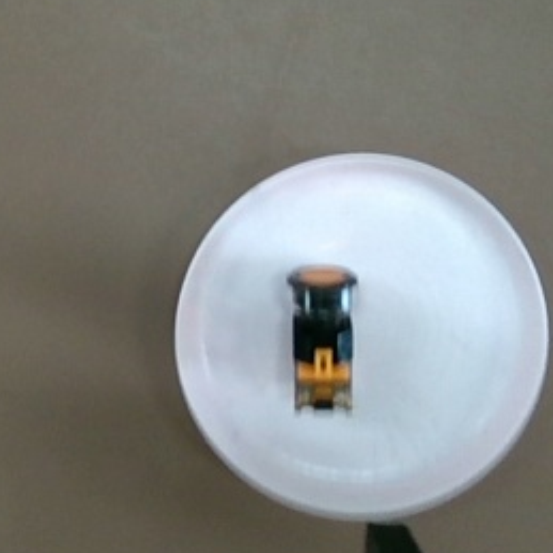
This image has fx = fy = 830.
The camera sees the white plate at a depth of 42.2 centimetres.
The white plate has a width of 18.5 centimetres.
